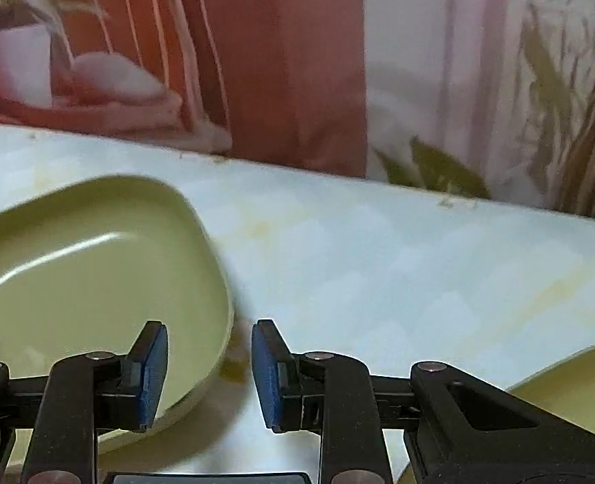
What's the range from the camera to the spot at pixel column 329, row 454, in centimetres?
about 6.5 centimetres
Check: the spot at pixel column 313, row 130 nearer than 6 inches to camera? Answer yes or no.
no
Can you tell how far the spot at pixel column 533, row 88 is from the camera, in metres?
about 0.281 metres
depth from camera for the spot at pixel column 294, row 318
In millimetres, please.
about 231 millimetres
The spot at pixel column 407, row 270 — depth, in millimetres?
about 248 millimetres
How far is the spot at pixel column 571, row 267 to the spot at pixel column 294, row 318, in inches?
about 5.7 inches
